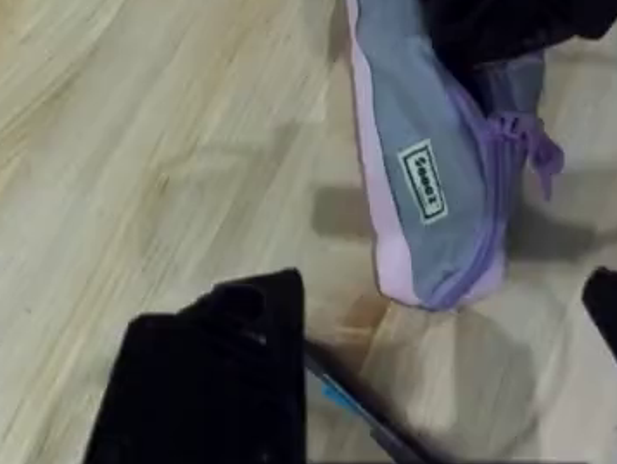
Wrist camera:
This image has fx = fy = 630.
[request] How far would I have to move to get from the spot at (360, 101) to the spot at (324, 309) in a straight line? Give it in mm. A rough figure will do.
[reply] 116 mm
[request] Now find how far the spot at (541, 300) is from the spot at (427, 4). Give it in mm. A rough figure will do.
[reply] 179 mm
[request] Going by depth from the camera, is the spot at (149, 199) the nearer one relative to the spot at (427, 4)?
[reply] No
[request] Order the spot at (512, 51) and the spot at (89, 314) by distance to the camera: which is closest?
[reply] The spot at (512, 51)
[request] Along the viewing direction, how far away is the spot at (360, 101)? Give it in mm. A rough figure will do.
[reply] 348 mm
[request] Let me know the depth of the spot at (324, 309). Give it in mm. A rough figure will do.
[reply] 351 mm
